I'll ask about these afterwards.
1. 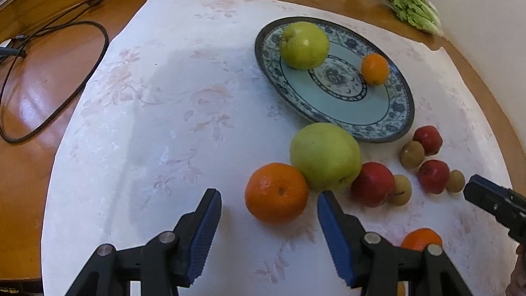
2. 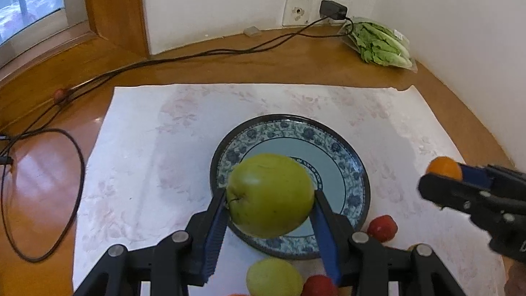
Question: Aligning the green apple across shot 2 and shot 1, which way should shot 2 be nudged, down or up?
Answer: up

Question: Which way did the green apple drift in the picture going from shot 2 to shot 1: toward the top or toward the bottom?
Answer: toward the top

